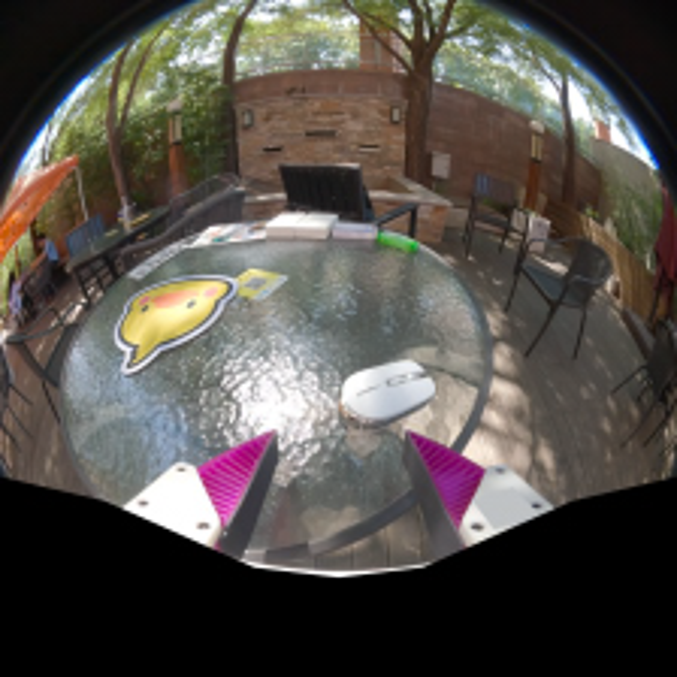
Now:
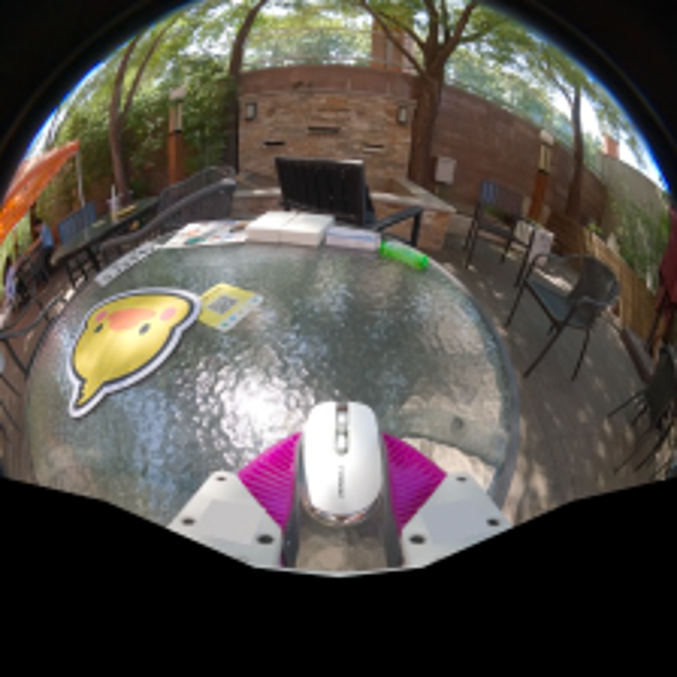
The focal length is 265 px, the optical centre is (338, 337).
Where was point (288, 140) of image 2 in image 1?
[286, 145]
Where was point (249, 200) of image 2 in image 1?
[254, 206]
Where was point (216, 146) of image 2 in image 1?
[216, 155]
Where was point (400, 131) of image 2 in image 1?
[394, 130]
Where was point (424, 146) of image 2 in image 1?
[418, 143]
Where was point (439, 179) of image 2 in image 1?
[435, 175]
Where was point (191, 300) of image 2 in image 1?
[229, 281]
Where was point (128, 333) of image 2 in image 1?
[176, 308]
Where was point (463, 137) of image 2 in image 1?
[456, 132]
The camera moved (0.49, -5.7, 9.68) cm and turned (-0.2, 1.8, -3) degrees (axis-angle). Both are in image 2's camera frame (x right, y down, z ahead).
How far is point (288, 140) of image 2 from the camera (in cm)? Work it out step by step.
Same point in image 1: (286, 145)
Lens distortion: too large to triangulate
Estimated depth ≈ 303.2 cm
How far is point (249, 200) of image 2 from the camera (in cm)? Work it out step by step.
Same point in image 1: (254, 206)
Lens distortion: too large to triangulate
Estimated depth ≈ 205.6 cm
